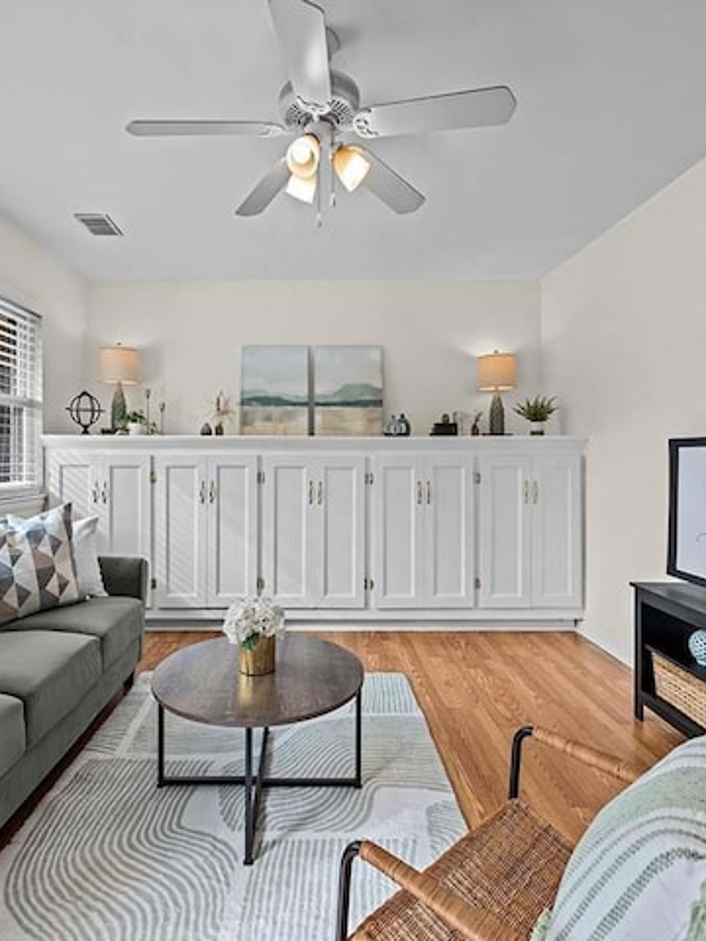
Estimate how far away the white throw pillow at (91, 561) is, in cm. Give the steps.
Endpoints: (84, 517), (91, 597)
Physical size ≈ 38.6 cm
Size in the image = √((91 − 84)² + (597 − 517)²) = 80 px
Focal length ≈ 600 px
Depth = focal length × physical size ÷ size in the image = 600 × 38.6 ÷ 80 = 289.5 cm
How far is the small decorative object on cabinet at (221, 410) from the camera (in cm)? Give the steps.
Endpoints: (221, 390), (221, 435)
Physical size ≈ 33.4 cm
Size in the image = 435 − 390 = 45 px
Depth = focal length × physical size ÷ size in the image = 600 × 33.4 ÷ 45 = 445.3 cm
